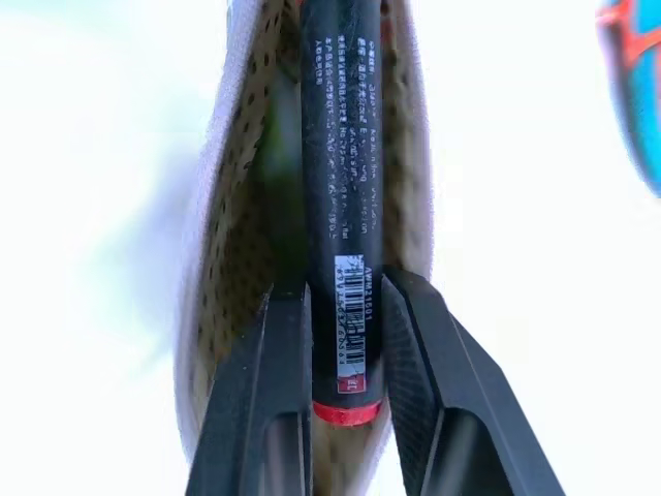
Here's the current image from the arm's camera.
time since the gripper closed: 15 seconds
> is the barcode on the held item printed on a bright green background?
no, the barcode's background is white, not green.
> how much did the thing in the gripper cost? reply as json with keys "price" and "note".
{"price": null, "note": "can't tell the price from a photo"}
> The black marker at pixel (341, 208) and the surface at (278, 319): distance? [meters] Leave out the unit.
0.026
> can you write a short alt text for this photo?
a dark gripper holds a slim pen-like item with small printed text, above an open container with a dotted lining.
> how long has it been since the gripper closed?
it's been 15 seconds since the gripper closed.
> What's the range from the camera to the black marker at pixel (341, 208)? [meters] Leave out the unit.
0.084
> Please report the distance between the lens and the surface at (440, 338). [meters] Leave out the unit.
0.067
